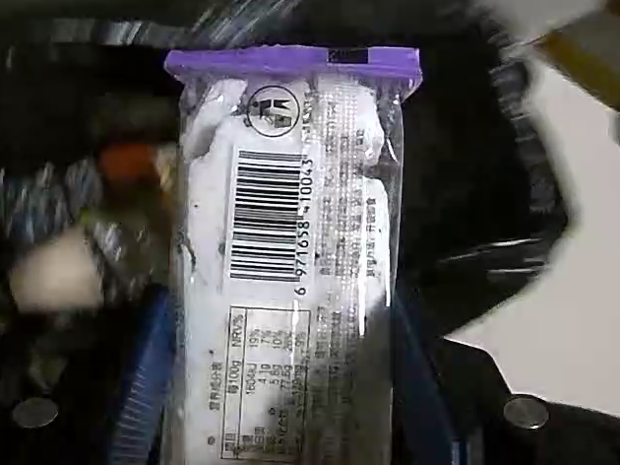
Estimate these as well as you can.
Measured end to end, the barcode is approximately 2 centimetres.
